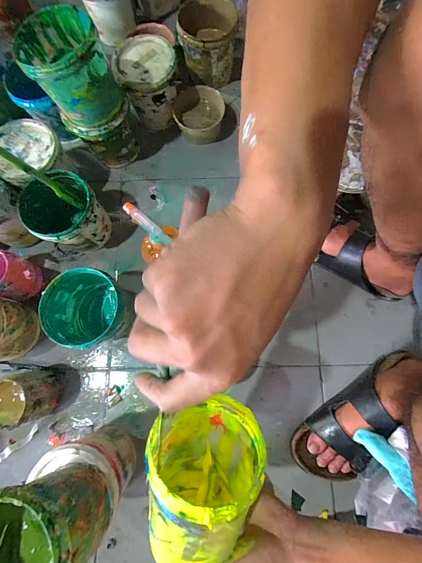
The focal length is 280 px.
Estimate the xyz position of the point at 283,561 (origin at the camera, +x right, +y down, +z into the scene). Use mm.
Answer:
(68, 260, 269)

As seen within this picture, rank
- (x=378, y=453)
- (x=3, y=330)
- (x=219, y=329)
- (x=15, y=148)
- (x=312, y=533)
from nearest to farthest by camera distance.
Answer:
(x=219, y=329), (x=312, y=533), (x=378, y=453), (x=3, y=330), (x=15, y=148)

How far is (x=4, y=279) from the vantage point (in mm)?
503

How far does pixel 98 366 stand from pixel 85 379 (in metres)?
0.03

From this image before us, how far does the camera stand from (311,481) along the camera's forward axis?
49.3cm

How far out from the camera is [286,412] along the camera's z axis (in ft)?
1.70

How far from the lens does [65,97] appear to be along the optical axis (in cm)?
42.7

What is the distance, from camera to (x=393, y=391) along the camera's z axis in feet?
1.36

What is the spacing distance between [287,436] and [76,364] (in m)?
0.42

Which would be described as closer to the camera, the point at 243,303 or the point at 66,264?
the point at 243,303

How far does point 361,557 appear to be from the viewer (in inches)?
10.35

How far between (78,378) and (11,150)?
0.44 meters

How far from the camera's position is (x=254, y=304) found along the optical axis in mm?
141

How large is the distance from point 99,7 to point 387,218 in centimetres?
80.7

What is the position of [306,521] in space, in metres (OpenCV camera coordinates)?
(0.098, 0.245, 0.294)

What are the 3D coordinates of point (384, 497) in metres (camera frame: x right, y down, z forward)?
(0.233, 0.287, 0.379)

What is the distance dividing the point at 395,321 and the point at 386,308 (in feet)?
0.09

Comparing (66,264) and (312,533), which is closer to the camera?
(312,533)

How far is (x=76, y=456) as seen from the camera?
395 mm

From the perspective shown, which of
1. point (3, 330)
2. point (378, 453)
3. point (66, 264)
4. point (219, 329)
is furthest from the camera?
point (66, 264)

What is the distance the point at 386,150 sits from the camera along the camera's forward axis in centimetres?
21.1

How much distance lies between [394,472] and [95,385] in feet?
1.63

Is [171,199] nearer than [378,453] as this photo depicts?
No
